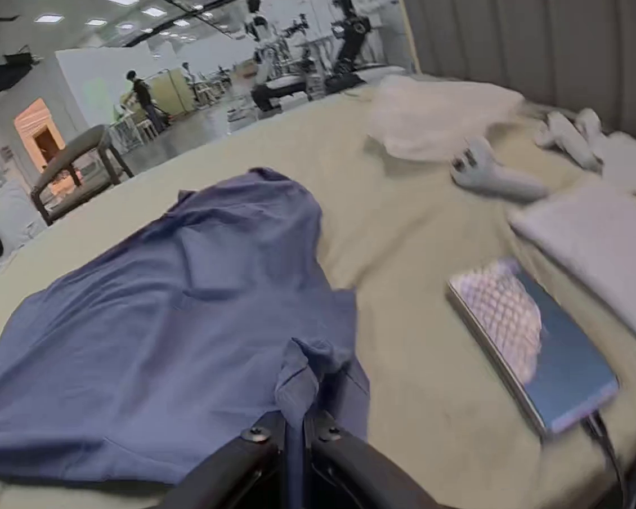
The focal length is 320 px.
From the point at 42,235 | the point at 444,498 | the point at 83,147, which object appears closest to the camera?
the point at 444,498

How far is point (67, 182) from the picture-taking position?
230.43 inches

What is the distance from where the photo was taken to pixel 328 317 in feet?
0.832

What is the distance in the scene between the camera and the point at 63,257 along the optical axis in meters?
0.617

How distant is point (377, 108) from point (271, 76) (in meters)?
3.983

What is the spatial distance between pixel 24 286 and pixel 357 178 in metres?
0.833

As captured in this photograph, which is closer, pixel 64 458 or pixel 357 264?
pixel 64 458

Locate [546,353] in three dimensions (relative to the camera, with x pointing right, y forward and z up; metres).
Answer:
(0.159, 0.179, -0.065)

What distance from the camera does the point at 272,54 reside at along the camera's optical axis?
3.583 metres

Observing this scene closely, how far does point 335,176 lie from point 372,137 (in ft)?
0.416

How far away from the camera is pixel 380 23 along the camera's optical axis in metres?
3.187

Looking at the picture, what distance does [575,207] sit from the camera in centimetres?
27.7

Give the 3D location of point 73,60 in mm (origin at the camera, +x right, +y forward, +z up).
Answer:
(-5344, 4894, 4483)

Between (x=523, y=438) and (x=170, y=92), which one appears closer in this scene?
(x=523, y=438)

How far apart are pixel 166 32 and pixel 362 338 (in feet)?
27.487

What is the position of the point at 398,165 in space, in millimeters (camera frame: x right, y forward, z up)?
(121, 464, 135)

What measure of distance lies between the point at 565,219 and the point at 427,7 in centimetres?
86.3

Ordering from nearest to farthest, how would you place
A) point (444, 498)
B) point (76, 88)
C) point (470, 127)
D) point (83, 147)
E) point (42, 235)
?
point (444, 498)
point (470, 127)
point (42, 235)
point (83, 147)
point (76, 88)

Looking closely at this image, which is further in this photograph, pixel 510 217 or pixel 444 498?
pixel 510 217

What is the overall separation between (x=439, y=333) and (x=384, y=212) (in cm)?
18.3

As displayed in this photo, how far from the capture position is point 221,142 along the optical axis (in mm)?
934

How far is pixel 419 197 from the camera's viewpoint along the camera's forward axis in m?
0.380

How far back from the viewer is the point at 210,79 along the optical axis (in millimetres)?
6361
